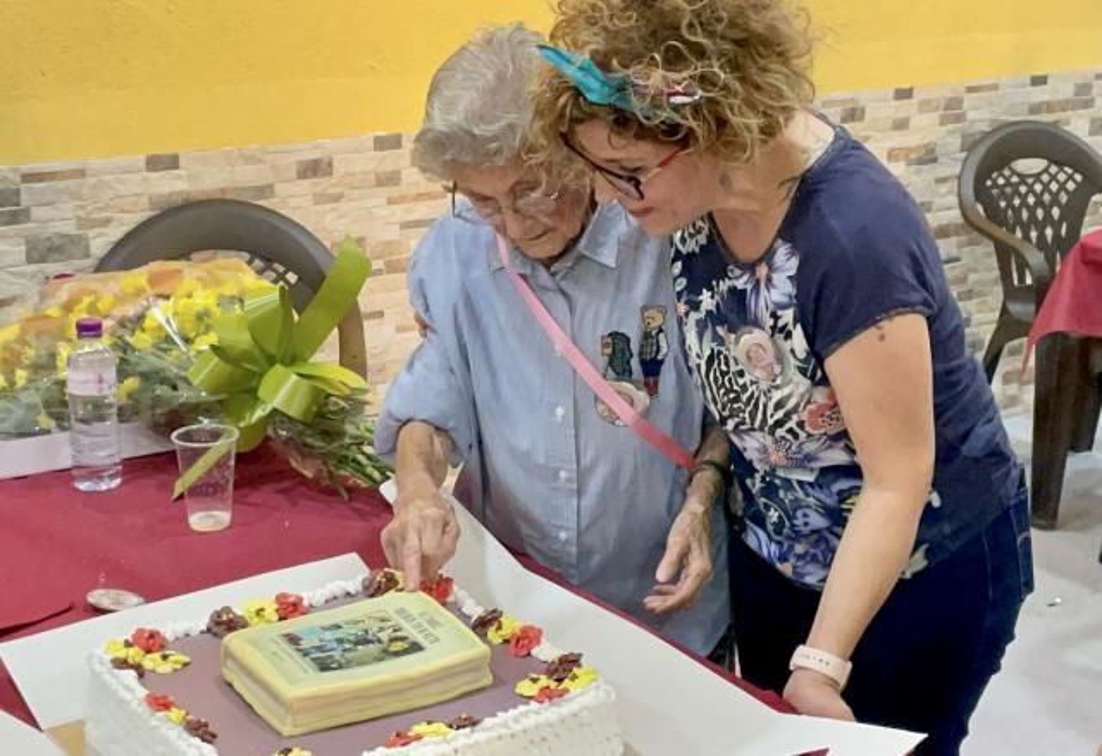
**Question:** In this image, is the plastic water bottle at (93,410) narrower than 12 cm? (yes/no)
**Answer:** Yes.

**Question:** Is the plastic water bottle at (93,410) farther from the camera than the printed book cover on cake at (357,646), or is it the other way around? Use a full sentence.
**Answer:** Between the printed book cover on cake at (357,646) and the plastic water bottle at (93,410), the one that lies farther from the camera is the plastic water bottle.

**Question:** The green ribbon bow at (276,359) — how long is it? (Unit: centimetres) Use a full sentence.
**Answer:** Along its longest axis, the green ribbon bow at (276,359) measures 36 cm.

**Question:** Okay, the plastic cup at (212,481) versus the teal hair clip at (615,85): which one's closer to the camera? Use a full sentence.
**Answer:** From the camera's viewpoint, the closer of the plastic cup at (212,481) and the teal hair clip at (615,85) is the teal hair clip.

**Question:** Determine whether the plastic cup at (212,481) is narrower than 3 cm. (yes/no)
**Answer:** No.

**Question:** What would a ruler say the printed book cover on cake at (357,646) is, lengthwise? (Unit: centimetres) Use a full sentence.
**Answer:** The overall length of the printed book cover on cake at (357,646) works out to 23 cm.

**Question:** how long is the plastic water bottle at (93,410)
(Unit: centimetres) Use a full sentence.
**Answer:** Tip to tip, the plastic water bottle at (93,410) measures about 20 cm.

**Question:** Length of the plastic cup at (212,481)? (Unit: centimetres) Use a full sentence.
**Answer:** In real life, the plastic cup at (212,481) is about 12 cm long.

